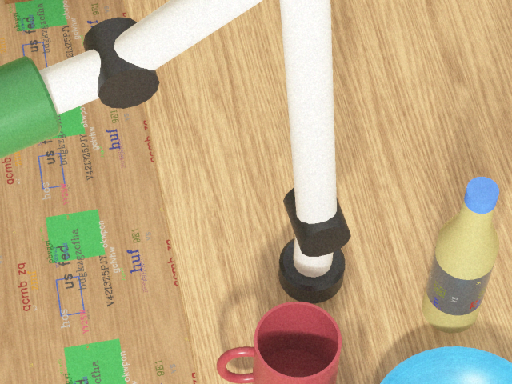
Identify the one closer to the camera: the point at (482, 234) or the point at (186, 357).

Pretty sure it's the point at (482, 234).

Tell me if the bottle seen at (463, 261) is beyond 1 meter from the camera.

Yes.

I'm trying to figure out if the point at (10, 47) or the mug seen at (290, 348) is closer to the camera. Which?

It's the mug seen at (290, 348).

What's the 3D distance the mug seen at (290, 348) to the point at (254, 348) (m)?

About 0.10 meters apart.

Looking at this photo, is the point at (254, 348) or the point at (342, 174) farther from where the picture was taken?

The point at (342, 174) is farther.

